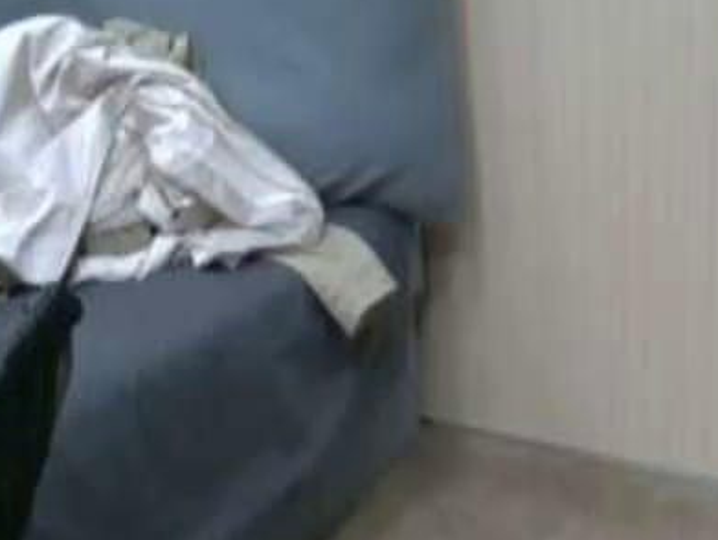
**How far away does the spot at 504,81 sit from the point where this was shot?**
Roughly 111.2 cm.

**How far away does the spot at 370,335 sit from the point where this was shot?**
Roughly 102.9 cm.

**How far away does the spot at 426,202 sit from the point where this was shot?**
Roughly 109.9 cm.

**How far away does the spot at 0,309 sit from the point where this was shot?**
Roughly 94.6 cm.

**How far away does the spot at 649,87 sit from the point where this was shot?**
Roughly 101.1 cm.

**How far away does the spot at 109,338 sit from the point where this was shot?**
Roughly 85.3 cm.

